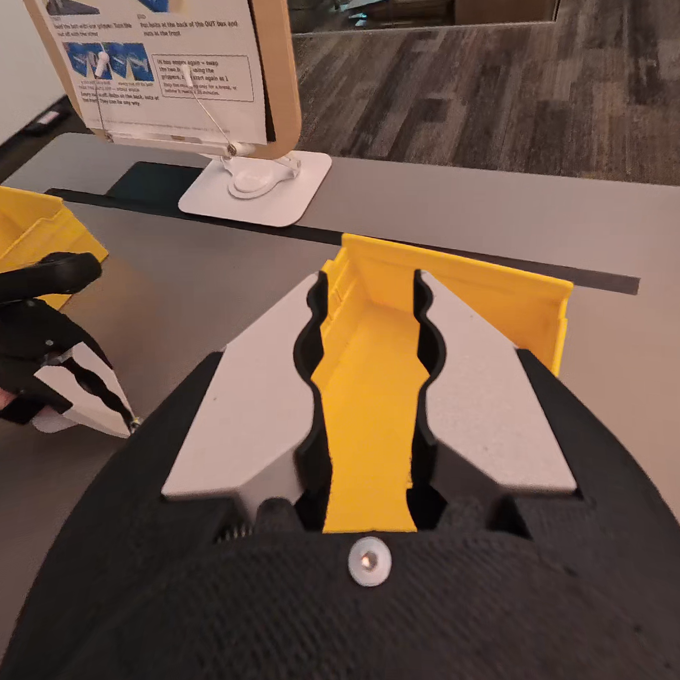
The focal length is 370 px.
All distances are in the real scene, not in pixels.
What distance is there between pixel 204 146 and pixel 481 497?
1.519 ft

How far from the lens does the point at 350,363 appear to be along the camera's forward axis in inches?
15.90

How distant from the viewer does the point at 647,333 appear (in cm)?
33.9

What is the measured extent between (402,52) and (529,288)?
2501 mm

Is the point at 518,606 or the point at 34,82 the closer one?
the point at 518,606

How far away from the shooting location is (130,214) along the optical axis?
24.68 inches

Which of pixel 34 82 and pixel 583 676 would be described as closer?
pixel 583 676

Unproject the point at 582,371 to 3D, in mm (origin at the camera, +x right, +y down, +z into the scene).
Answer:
(239, 29, 340)

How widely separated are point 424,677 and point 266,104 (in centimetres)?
44.0

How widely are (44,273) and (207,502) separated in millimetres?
331

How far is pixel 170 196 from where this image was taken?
62.8 centimetres

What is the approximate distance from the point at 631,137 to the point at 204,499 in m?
1.984

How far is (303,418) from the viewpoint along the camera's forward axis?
0.079m

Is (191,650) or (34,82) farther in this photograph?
(34,82)

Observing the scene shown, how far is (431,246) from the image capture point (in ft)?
1.490

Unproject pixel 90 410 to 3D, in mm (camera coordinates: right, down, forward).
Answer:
(-224, 60, 370)

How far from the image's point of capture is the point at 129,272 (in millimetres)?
560

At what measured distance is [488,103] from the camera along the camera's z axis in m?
1.651

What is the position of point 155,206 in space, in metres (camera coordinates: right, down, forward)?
(-0.302, -0.229, 0.625)

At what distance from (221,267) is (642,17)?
2762 mm

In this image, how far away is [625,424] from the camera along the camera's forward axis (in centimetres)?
31.2
